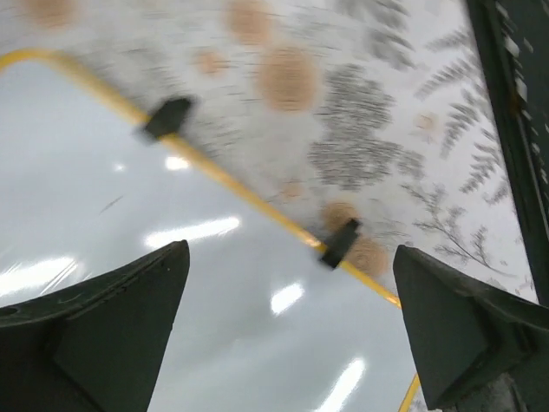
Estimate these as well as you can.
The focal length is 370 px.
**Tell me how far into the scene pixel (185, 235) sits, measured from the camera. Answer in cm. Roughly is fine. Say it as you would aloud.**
twenty-five centimetres

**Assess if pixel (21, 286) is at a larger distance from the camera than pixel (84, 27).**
no

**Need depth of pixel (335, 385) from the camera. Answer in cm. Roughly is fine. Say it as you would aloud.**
twenty-five centimetres

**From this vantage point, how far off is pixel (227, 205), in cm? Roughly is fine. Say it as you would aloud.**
twenty-five centimetres

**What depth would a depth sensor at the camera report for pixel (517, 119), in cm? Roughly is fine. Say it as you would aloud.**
twenty-two centimetres

